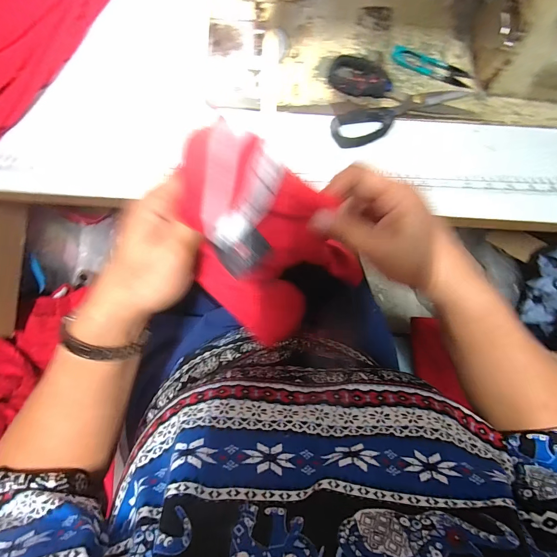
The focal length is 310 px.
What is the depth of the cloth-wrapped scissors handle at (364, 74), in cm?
36.8
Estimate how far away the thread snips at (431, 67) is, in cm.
38.1
